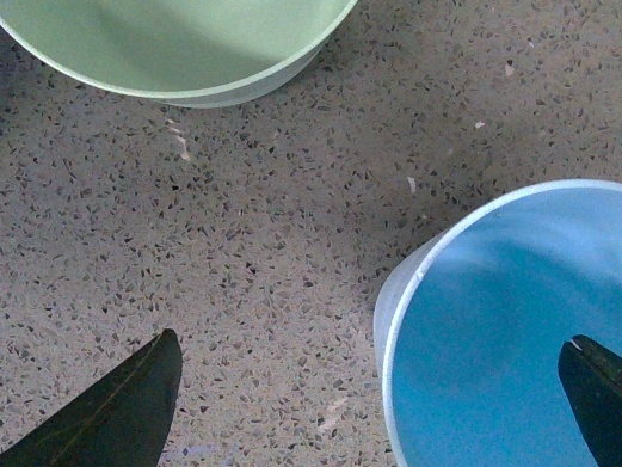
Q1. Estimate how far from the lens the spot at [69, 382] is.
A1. About 16.4 cm.

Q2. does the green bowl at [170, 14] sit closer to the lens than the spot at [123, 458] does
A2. No.

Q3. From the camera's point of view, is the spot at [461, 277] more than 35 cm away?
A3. No.

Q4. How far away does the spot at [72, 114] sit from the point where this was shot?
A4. About 17.2 cm.

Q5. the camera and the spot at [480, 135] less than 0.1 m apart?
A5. No.

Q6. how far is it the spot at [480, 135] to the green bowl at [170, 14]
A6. About 12.0 cm.

